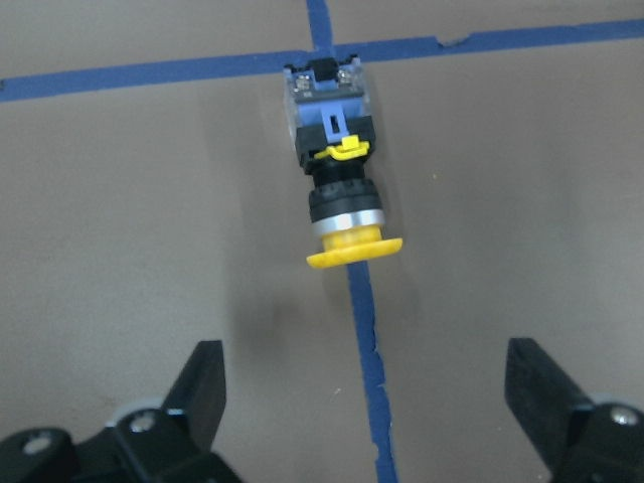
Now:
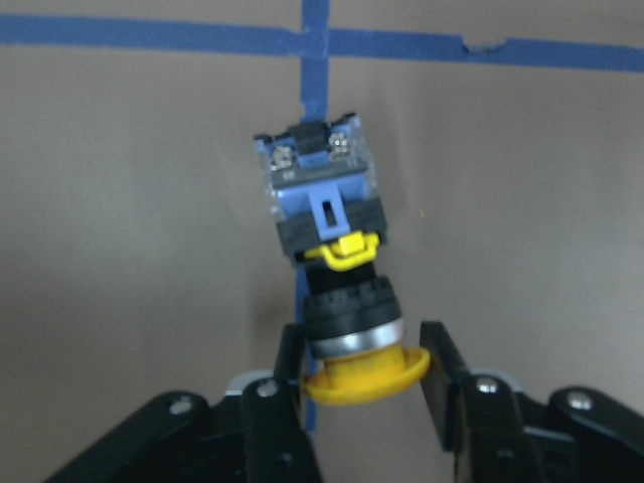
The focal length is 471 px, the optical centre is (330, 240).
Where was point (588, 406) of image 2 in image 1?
on the gripper
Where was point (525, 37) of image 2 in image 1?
[485, 30]
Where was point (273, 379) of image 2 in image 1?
on the gripper
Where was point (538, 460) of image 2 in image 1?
on the gripper
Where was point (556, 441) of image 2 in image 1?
on the gripper
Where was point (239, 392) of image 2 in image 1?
on the gripper
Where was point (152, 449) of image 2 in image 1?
on the gripper
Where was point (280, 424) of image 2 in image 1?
on the gripper
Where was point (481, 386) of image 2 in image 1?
on the gripper
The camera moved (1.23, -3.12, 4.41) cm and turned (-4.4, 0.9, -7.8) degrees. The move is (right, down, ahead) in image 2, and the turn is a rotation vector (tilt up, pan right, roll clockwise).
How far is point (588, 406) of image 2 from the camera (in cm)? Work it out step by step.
Same point in image 1: it moves with the camera, so can't triangulate
Estimated depth ≈ 10.4 cm
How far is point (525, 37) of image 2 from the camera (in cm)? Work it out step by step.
Same point in image 1: (485, 30)
Lens distortion: small
Corrected for the turn = (485, 30) rotated by (4.4, -0.9, 7.8) degrees = (513, 10)
Shift in y = 10 - 37 = -27 px
Pixels from centre = 10 - 240 = -230 px
Depth = (focal length · move down - pixels from centre · move ahead) / shift = (471 · (-3.12) - (-230) · 4.41) / (-27) = (-1469.52 - (-1014.3)) / (-27) = -455.22 / (-27) = 16.9 cm
